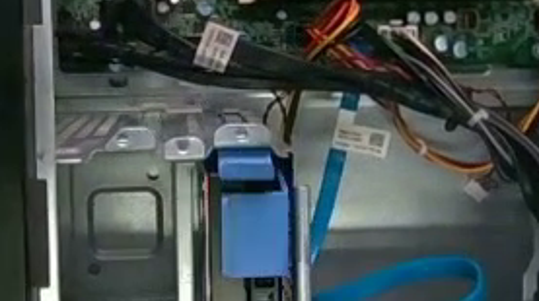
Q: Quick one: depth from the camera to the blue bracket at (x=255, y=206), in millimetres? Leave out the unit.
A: 237
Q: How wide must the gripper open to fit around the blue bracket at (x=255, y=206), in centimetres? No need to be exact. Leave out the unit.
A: 2
